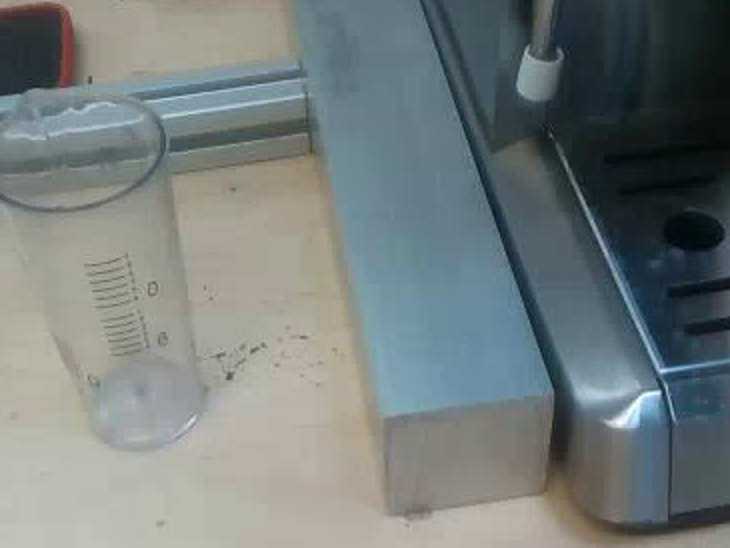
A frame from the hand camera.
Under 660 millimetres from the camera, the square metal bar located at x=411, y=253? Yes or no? yes
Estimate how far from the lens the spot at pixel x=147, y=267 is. about 344 millimetres
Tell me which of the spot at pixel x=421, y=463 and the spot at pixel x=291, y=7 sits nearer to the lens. the spot at pixel x=421, y=463
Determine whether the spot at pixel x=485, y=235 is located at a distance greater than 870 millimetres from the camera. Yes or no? no
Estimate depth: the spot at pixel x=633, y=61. about 411 millimetres
